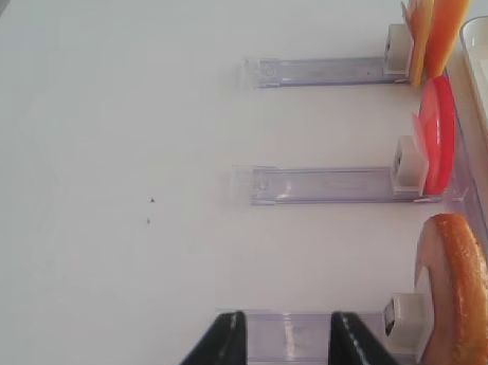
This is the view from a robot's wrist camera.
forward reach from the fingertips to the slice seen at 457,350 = 9.7 cm
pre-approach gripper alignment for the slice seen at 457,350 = Right 8.0 cm, down 7.6 cm
